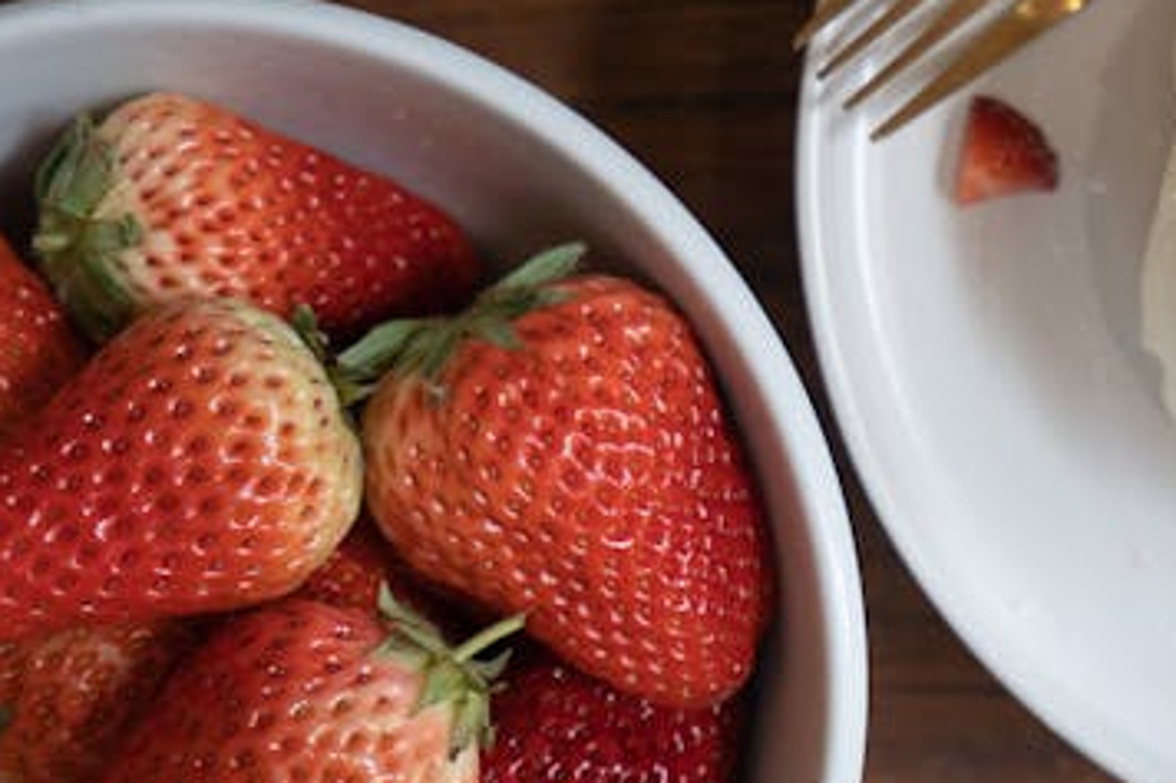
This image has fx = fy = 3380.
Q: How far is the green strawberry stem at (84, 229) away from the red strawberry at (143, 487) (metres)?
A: 0.036 m.
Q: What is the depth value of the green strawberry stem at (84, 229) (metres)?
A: 0.377 m.
